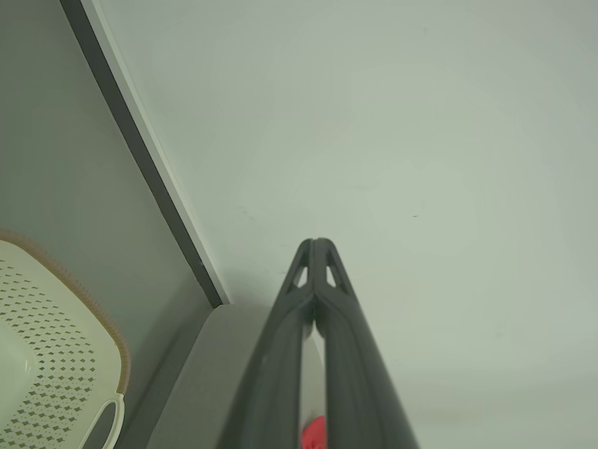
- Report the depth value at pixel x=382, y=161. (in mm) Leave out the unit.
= 589
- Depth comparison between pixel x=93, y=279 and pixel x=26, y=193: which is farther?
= pixel x=93, y=279
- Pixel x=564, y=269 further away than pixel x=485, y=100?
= yes
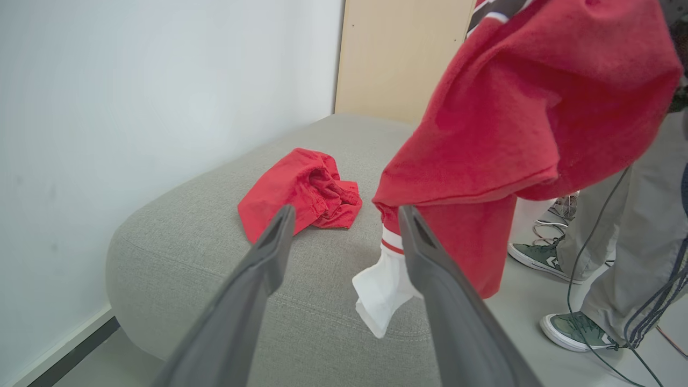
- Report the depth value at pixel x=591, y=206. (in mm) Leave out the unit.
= 735
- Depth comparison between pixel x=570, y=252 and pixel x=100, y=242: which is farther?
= pixel x=570, y=252
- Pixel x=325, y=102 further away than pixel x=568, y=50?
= yes
